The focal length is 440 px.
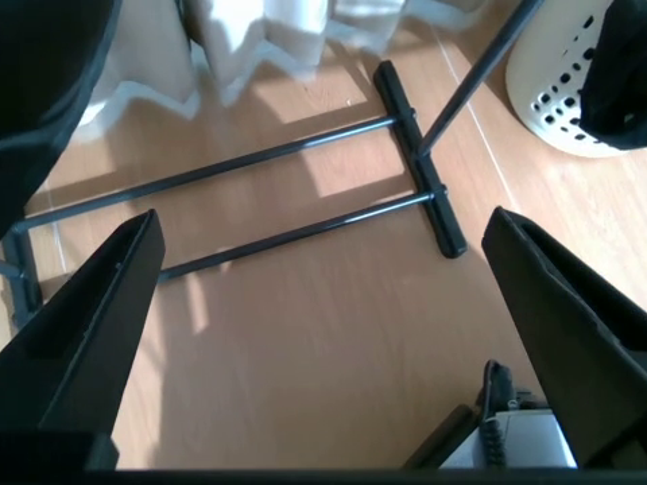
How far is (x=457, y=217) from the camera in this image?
836mm

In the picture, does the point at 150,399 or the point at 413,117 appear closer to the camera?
the point at 150,399

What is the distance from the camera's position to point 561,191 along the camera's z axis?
867 millimetres

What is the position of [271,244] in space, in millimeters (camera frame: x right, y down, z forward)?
(-94, 3, 781)

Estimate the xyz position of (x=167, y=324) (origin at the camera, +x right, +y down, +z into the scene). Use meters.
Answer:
(-0.271, 0.141, 0.745)

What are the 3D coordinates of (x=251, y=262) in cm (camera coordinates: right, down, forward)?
(-13.1, 3.5, 78.2)

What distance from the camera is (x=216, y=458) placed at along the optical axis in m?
0.703

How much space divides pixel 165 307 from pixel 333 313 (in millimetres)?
295

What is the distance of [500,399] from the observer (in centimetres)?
53.2

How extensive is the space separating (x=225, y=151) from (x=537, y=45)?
579mm

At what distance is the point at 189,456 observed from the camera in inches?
27.59

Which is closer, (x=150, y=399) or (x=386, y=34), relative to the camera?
(x=150, y=399)

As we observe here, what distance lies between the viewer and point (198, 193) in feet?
2.632

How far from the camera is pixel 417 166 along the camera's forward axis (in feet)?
2.719

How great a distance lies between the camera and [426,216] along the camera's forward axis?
2.724ft

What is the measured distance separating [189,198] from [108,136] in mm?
205

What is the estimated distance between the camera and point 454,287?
2.639ft

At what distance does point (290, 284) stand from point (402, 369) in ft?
0.793

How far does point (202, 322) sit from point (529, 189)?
2.157 ft
